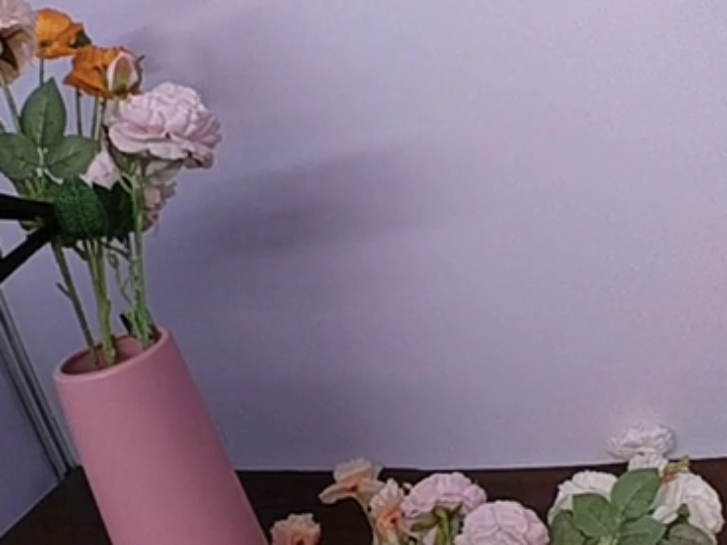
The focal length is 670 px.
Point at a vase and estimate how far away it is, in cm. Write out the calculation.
Location: (182, 528)
Edges: (108, 533), (236, 478)
Size in pixels = sqrt((236 - 108)^2 + (533 - 478)^2) = 139 px
True size: about 10.1 cm
Depth = focal length * true size / size in pixels = 670 * 10.1 / 139 = 48.7 cm
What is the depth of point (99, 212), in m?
0.410
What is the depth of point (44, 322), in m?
0.876
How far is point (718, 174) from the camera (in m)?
0.479
